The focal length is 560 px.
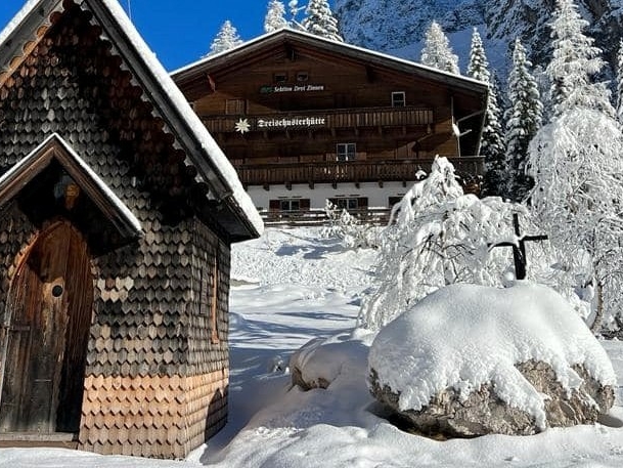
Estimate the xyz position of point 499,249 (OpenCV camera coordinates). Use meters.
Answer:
(3.66, 0.30, 11.02)

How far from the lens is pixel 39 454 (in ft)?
22.3

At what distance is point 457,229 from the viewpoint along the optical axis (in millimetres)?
10308

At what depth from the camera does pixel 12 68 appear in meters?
7.99

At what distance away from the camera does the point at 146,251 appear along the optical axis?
7.44 metres

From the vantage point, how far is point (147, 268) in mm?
7386

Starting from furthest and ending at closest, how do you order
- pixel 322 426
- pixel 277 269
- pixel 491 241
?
pixel 277 269, pixel 491 241, pixel 322 426

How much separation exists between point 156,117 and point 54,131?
64.3 inches

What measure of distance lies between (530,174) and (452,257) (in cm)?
362

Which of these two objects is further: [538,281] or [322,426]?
[538,281]

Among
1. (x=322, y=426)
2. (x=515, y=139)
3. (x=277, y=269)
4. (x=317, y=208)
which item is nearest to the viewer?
(x=322, y=426)

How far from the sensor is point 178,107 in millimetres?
7328

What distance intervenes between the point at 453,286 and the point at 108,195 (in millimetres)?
4595

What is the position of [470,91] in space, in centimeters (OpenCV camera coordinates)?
(871, -782, 3111)

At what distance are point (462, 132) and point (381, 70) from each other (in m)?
7.84

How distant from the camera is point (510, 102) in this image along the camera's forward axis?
43109 mm

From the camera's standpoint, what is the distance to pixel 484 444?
238 inches

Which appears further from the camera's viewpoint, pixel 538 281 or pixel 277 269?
pixel 277 269

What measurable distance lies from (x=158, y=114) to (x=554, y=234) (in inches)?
325

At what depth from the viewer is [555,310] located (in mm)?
7140

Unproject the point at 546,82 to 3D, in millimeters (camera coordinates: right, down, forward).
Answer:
(18460, -11885, 44554)

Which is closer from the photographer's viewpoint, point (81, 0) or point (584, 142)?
point (81, 0)

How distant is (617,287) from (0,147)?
11.5 m
